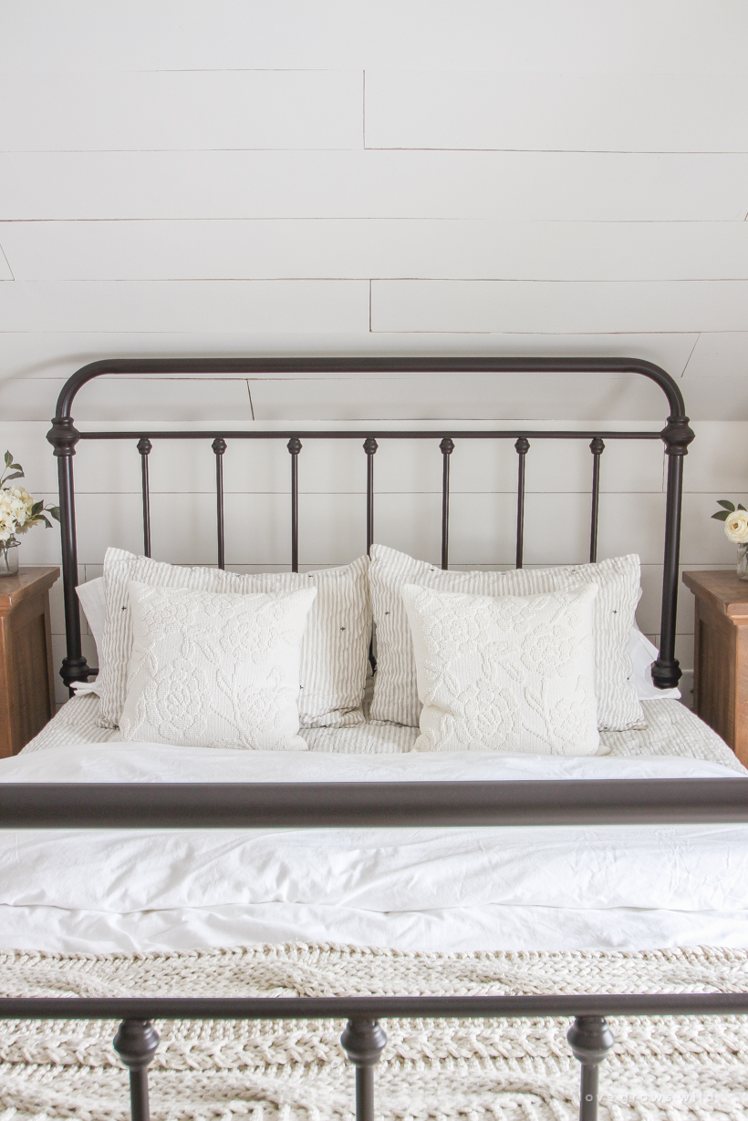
From the camera, how far is the metal headboard? A rough figure will do. Answer in a sentence.
Seen from the camera, the metal headboard lies at a depth of 2.8 m.

What's the z-distance of the vertical metal spindle at (294, 500) from the camera? A rough figure will do. Answer in a sentence.
Measured from the camera, the vertical metal spindle at (294, 500) is 2.9 m away.

Can you estimate how far the metal headboard at (446, 447) is from the vertical metal spindle at (294, 500)? A rough figure will do. Reply in plain English.
Straight-line distance, the vertical metal spindle at (294, 500) to the metal headboard at (446, 447): 0.4 m.

